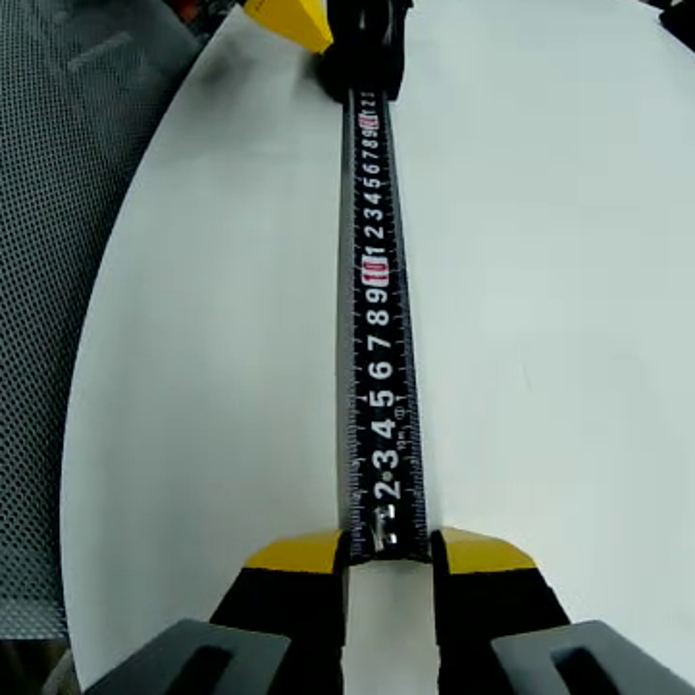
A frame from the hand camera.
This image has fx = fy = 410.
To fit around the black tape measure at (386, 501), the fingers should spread 2.3 centimetres.
